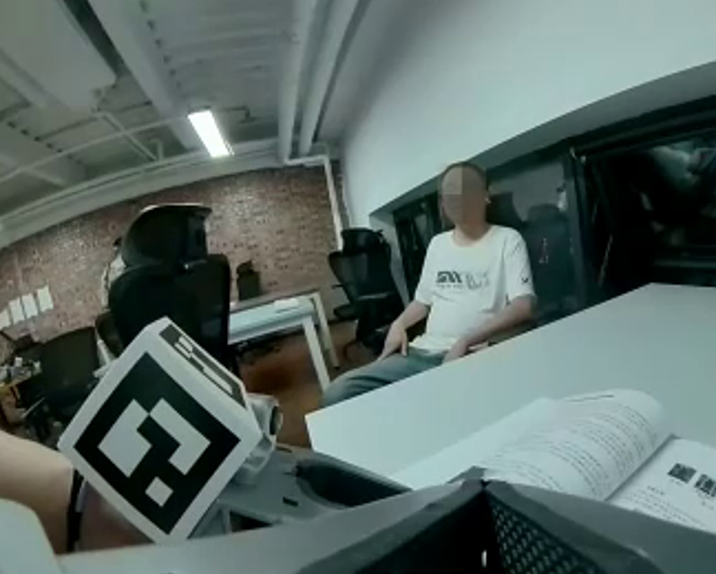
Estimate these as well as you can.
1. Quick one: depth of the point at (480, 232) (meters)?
It's about 1.230 m away.
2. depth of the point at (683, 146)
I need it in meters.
0.756 m, roughly.
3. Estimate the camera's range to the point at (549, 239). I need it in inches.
Approximately 59.2 in.
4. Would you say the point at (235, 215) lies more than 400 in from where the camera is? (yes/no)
No
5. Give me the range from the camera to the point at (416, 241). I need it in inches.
It's 131.5 in away.
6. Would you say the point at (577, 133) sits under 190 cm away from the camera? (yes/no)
Yes
